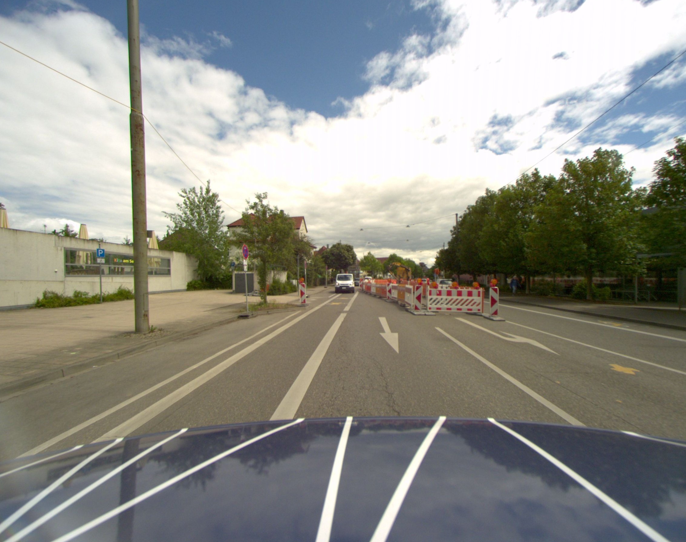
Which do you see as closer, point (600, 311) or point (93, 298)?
point (600, 311)

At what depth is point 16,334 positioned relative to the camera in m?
7.44

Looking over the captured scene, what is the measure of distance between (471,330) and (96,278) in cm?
1983

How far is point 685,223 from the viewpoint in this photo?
1017 centimetres

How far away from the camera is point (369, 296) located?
24892mm

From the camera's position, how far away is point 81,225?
18.9 metres

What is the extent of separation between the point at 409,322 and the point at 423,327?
1.01 meters

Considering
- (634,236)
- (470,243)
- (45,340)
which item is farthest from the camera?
(470,243)

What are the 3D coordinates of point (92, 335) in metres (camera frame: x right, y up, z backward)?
(-6.83, -1.76, -7.64)

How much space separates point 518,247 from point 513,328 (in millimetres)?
14592

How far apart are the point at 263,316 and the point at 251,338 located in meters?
4.21

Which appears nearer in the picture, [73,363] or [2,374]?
[2,374]

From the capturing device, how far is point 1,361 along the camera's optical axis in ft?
17.4

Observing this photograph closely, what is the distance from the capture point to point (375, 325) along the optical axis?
31.7 ft

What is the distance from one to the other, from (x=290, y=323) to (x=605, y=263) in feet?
58.9

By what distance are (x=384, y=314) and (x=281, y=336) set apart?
569cm

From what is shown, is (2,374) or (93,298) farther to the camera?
(93,298)

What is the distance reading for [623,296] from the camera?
758 inches

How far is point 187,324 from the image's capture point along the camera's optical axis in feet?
31.2

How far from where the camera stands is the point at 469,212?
115ft

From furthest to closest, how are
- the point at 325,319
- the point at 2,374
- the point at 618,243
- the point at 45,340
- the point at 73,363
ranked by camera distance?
the point at 618,243
the point at 325,319
the point at 45,340
the point at 73,363
the point at 2,374

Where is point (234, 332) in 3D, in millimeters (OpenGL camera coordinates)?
(-3419, -1962, -8723)

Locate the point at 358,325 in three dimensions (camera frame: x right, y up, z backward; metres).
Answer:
(0.55, -1.94, -9.70)
